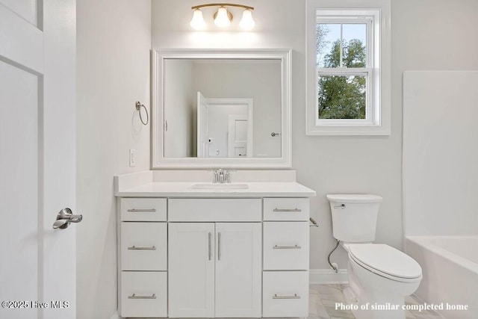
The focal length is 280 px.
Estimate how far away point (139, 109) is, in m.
2.04
